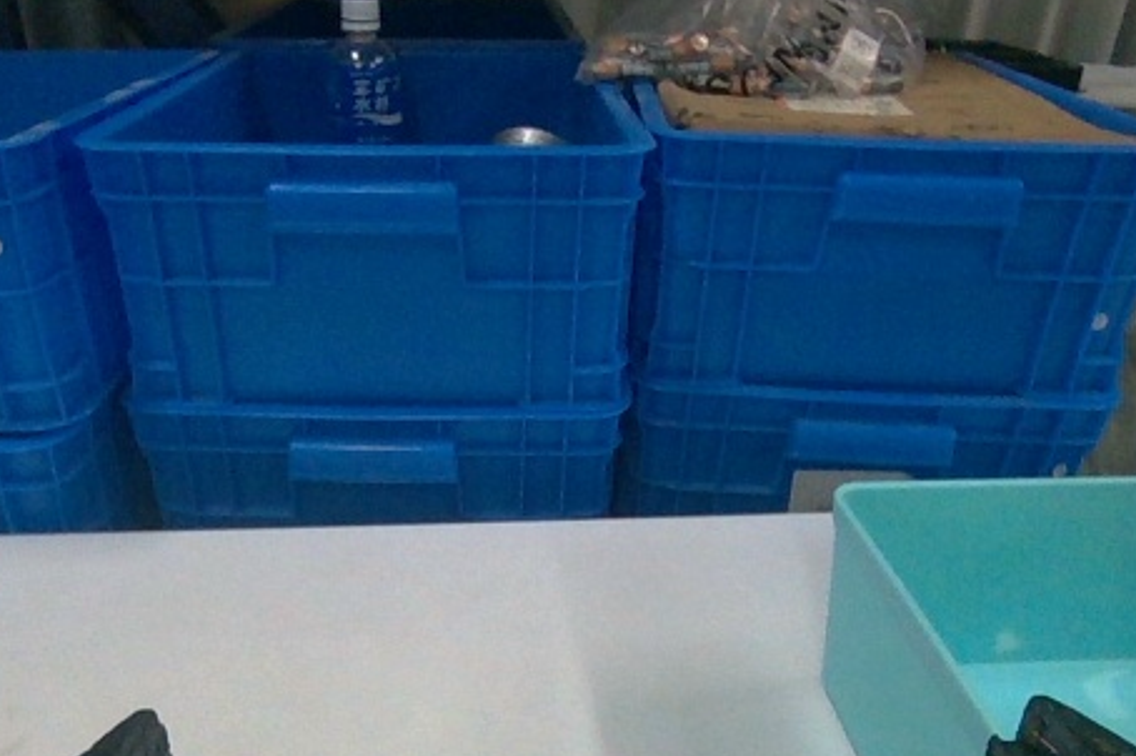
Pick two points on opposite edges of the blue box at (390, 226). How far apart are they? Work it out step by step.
True size ≈ 29.0 cm
Edge pixels: (111, 226), (631, 226)
Size in pixels = 631 − 111 = 520 px
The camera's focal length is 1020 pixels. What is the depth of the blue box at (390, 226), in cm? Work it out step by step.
Distance from the camera = focal length × true size / size in pixels = 1020 × 29.0 / 520 = 56.9 cm
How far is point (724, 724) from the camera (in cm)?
45.7
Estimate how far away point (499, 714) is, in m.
0.465
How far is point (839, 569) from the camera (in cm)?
43.6
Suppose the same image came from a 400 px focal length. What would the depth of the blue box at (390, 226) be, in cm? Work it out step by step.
Distance from the camera = focal length × true size / size in pixels = 400 × 29.0 / 520 = 22.3 cm
